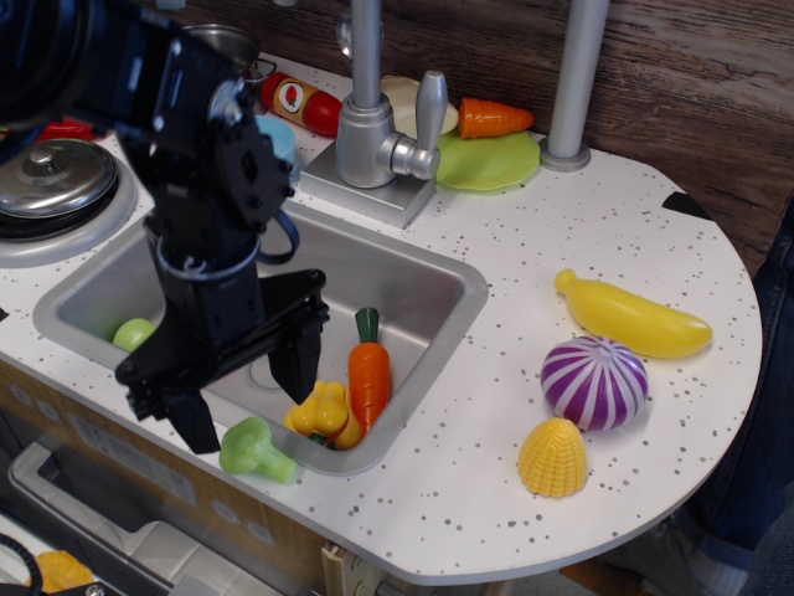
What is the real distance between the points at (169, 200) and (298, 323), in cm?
9.6
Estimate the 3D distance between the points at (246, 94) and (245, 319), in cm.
10.4
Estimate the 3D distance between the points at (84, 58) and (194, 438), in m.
0.206
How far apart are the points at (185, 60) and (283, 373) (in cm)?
19.3
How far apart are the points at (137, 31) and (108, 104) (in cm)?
2.2
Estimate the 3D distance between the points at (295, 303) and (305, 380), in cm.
4.8
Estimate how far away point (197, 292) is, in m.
0.298
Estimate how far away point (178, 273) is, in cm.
28.9
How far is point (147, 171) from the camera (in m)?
0.282
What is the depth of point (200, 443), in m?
0.347
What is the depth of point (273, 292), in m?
0.345
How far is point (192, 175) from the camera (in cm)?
27.5
